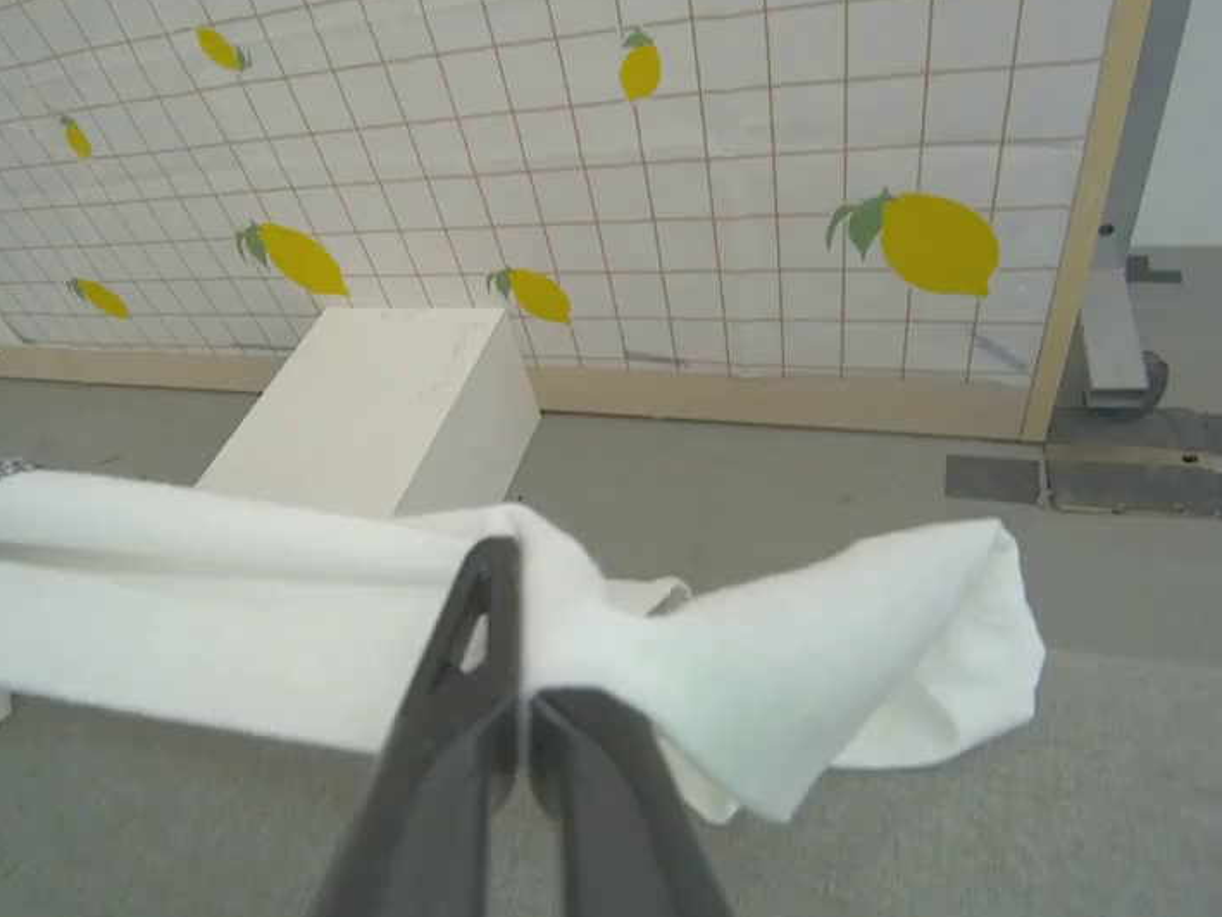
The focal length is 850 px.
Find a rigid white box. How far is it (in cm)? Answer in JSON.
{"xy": [388, 400], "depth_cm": 79.6}
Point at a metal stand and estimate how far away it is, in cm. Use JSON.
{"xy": [1119, 297], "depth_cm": 72.3}
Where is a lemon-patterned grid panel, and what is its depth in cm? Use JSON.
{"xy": [593, 124], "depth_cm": 66.0}
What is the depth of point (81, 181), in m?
0.92
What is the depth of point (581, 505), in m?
0.84
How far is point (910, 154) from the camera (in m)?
0.59
